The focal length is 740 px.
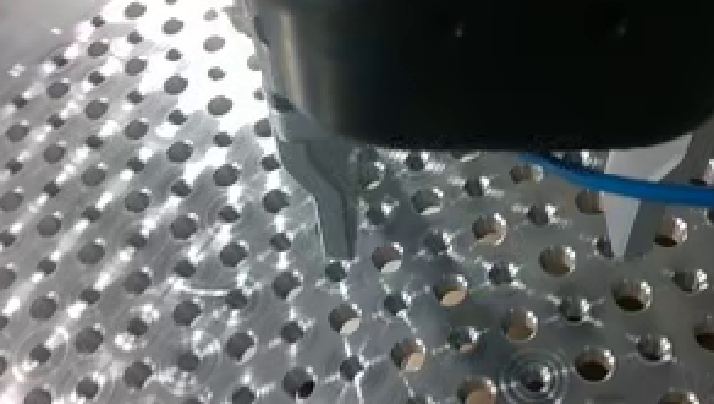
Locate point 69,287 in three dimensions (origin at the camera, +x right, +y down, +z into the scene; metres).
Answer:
(-0.082, 0.025, 0.223)

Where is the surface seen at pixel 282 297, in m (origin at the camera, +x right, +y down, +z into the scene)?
(-0.020, 0.026, 0.202)

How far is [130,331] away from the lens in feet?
0.69

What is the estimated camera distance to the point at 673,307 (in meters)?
0.17

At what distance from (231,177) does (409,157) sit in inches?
2.20

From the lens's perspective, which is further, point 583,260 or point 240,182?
point 240,182

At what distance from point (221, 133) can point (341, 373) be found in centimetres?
9.2

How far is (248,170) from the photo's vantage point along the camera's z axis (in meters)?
0.23

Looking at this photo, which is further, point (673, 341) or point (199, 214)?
point (199, 214)

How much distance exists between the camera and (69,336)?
0.21m

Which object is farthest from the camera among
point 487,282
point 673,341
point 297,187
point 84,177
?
point 84,177

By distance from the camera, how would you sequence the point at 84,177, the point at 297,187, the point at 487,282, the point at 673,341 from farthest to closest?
the point at 84,177
the point at 297,187
the point at 487,282
the point at 673,341

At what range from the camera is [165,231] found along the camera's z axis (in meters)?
0.22

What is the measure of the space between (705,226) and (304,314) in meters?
0.10

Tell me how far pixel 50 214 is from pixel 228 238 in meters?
0.06

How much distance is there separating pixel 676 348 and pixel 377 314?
7.3cm

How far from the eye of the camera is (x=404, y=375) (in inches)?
7.14

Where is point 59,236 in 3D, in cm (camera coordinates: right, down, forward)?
(-8.9, 1.0, 23.4)

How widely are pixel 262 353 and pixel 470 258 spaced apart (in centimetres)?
5.9

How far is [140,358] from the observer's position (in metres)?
0.20

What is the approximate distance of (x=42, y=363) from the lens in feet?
0.70

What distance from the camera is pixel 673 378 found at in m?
0.16

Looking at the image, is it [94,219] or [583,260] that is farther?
[94,219]
